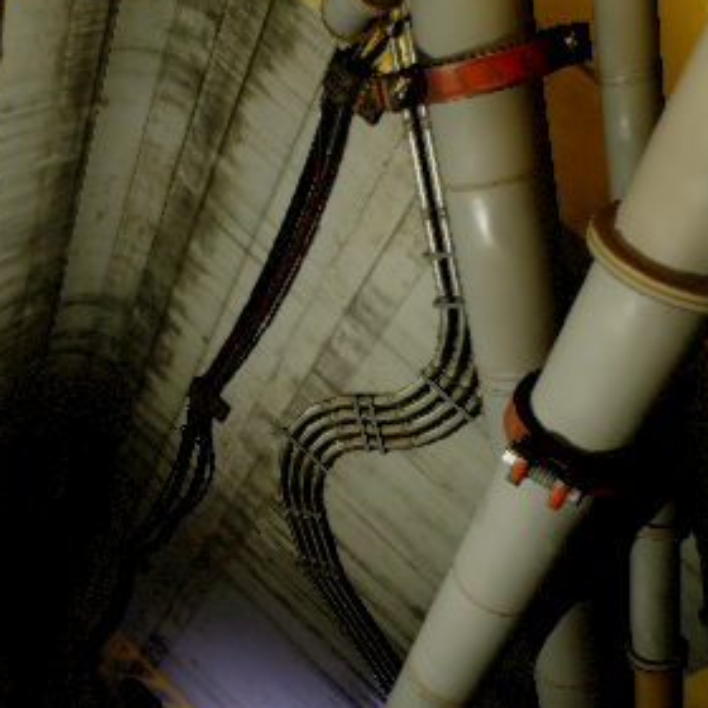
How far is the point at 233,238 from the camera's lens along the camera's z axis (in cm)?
570

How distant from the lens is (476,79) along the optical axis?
3370mm

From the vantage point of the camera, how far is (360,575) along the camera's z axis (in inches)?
259

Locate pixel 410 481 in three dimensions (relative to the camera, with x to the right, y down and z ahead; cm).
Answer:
(41, 94, 575)

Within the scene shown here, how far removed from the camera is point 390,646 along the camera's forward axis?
677 cm

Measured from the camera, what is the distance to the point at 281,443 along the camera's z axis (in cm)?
640

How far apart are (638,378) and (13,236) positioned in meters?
4.25

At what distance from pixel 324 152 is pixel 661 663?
342cm

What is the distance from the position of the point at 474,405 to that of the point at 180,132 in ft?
8.73

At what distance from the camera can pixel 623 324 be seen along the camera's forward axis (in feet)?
9.75

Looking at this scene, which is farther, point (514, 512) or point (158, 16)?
point (158, 16)

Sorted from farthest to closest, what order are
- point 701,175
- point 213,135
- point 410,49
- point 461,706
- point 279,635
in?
point 279,635 → point 213,135 → point 461,706 → point 410,49 → point 701,175

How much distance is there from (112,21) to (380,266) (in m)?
2.10

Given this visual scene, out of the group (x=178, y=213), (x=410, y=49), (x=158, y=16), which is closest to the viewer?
(x=410, y=49)

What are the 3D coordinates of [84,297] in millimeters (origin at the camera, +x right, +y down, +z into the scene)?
(-2212, -436, 6687)

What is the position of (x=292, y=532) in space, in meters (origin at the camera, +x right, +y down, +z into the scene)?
(-0.52, 1.53, 6.71)

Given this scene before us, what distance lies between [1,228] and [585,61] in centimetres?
372

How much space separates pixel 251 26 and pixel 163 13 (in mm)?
573

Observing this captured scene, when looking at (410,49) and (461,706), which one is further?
(461,706)

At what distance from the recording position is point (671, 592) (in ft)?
13.5

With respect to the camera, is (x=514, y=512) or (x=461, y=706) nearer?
(x=514, y=512)

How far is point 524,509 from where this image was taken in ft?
11.9

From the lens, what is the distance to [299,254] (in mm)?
5413
